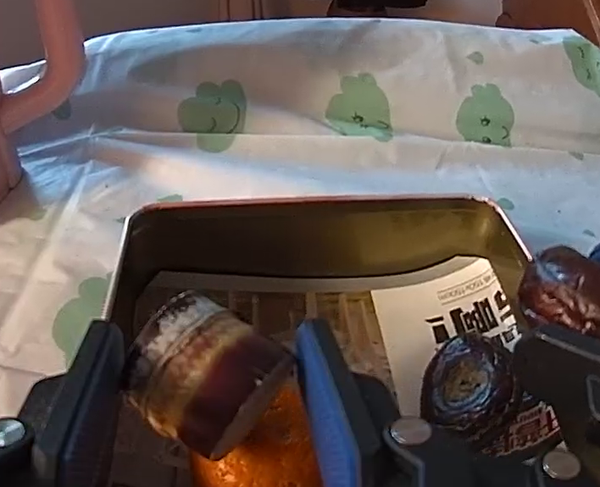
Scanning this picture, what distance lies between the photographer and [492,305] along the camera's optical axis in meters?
0.205

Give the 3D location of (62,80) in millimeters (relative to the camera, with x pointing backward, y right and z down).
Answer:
(-265, -135, -94)

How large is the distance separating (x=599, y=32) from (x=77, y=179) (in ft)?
4.236

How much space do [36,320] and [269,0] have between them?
7.689ft

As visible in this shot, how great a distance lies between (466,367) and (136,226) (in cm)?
13.0

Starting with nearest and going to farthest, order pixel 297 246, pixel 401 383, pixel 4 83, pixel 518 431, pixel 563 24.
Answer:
pixel 518 431 → pixel 401 383 → pixel 297 246 → pixel 4 83 → pixel 563 24

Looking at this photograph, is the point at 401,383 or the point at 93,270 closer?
the point at 401,383

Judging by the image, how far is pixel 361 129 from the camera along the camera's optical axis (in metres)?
0.322

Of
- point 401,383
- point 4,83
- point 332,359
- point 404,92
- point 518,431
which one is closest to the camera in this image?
point 332,359

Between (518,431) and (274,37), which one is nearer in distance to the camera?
(518,431)

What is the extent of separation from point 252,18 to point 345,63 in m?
2.021

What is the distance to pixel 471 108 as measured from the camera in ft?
1.114

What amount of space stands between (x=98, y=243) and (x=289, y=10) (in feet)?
7.606

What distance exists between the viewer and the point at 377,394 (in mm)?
96

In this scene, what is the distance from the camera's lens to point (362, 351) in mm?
200

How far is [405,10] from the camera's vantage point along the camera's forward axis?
7.194 ft

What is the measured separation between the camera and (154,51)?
1.083 ft

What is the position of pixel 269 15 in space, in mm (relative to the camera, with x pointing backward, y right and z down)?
(-2242, -118, -1054)

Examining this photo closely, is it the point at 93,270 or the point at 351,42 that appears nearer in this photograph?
the point at 93,270

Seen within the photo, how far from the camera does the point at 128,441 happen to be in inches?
6.29

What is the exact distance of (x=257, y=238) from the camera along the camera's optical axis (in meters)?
0.210

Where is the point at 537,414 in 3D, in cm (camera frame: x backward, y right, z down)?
(-16.4, 8.6, 6.1)
